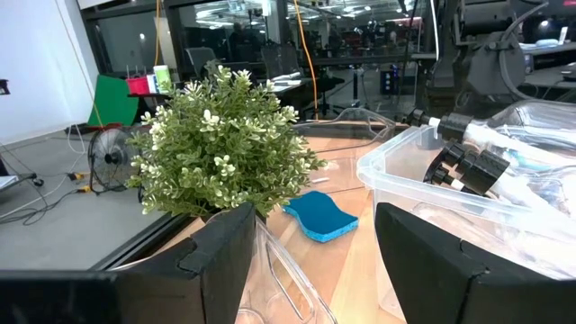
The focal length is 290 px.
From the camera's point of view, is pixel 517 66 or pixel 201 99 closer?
pixel 201 99

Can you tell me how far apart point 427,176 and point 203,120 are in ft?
0.652

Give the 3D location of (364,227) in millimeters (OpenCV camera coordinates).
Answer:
(102, 86, 405)

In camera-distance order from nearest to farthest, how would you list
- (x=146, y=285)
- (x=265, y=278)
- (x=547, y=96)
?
(x=146, y=285) → (x=265, y=278) → (x=547, y=96)

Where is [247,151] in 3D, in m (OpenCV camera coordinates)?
(-0.040, -0.013, 0.272)

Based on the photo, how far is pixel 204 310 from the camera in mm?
60

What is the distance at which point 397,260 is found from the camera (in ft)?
0.291

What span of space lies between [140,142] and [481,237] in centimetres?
28.0

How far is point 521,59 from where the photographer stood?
0.364 metres

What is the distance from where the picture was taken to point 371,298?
0.292m

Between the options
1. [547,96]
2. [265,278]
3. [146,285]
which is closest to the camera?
[146,285]

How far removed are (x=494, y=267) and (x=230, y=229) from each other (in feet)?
0.204

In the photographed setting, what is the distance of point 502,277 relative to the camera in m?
0.057

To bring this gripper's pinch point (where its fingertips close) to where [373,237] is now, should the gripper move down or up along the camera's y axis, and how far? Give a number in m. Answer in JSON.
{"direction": "down", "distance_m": 0.076}

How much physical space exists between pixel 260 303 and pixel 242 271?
0.234 meters

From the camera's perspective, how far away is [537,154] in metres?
0.241

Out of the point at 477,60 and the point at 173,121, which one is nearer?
the point at 173,121

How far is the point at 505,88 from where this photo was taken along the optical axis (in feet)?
1.216

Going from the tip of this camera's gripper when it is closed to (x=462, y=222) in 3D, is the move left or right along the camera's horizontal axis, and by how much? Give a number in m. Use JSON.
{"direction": "right", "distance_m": 0.097}

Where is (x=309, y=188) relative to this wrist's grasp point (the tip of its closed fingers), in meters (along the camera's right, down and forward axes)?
(0.023, 0.023, 0.413)

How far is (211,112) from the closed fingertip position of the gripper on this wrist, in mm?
188

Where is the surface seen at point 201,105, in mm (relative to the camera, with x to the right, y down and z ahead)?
(-80, -53, 261)

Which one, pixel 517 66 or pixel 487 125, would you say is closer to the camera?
pixel 487 125

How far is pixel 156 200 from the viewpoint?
266 mm

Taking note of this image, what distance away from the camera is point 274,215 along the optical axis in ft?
1.468

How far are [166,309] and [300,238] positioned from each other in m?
0.358

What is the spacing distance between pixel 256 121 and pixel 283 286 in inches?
7.02
